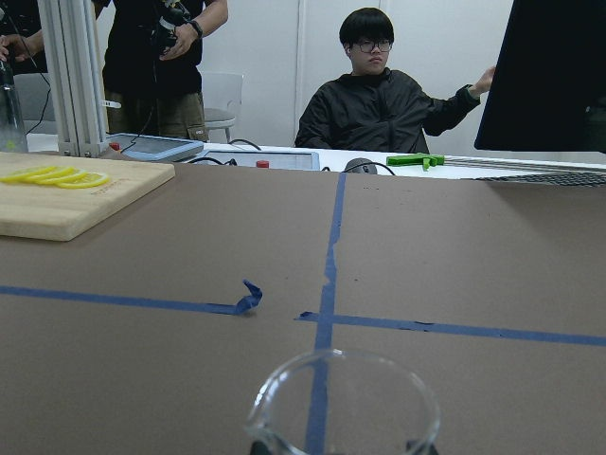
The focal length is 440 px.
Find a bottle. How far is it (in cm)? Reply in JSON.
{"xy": [13, 141], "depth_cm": 98.4}
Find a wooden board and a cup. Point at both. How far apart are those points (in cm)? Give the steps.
Wooden board: pixel (51, 212), depth ≈ 41.4 cm
Cup: pixel (333, 402), depth ≈ 22.2 cm
Offset in the image plane ≈ 27.4 cm
Depth offset = 41.4 − 22.2 = 19.2 cm
Distance = √(offset in the image plane² + depth offset²) = √(27.4² + 19.2²) = 33.5 cm
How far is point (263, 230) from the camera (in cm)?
43.7
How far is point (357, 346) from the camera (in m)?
0.267
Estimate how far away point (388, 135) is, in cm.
166.5
